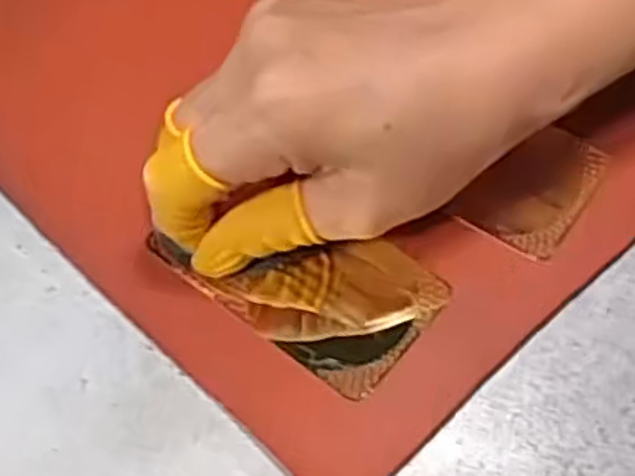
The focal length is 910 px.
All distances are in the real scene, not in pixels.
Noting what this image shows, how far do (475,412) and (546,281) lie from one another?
4.7 centimetres

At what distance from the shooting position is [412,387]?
262mm

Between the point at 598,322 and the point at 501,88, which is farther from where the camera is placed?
the point at 598,322

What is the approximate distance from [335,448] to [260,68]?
10.6 cm

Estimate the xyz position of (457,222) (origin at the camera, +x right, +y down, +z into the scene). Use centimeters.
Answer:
(4.4, -0.5, 28.7)

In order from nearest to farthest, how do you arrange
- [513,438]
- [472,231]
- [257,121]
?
[257,121], [513,438], [472,231]

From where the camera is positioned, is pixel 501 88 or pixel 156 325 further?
pixel 156 325

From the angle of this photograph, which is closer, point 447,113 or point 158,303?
point 447,113

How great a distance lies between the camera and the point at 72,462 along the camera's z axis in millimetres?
255

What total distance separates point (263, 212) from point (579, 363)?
0.342ft

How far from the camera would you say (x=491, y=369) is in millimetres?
268

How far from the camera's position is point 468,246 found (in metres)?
0.283

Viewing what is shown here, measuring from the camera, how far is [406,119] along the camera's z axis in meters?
0.234

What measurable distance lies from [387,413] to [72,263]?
0.364 ft

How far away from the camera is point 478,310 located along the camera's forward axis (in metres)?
0.274

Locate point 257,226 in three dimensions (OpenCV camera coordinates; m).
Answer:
(-0.017, -0.003, 0.263)

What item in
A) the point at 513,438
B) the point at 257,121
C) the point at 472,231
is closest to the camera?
the point at 257,121

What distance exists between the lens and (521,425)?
0.260m

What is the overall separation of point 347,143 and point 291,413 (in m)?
0.080

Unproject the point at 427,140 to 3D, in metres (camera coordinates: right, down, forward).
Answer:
(0.028, -0.025, 0.237)

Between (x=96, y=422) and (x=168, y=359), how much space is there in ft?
0.092

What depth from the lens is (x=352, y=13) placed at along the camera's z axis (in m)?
0.249

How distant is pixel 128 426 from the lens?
260mm
